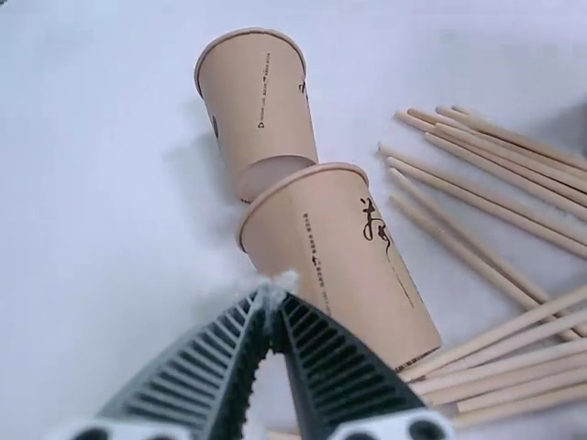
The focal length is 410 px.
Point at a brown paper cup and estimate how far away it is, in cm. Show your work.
Pixel: (249, 73)
Opposite edges: (213, 126), (306, 92)
Apparent span = √((306 - 213)² + (126 - 92)²) = 99 px
Physical span ≈ 5.8 cm
Distance from the camera = focal length · physical span / apparent span = 410 · 5.8 / 99 = 24.0 cm
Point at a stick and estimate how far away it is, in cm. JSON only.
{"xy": [575, 393], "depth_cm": 17.2}
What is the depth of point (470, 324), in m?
0.202
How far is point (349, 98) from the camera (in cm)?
29.8
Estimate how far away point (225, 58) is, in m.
0.237
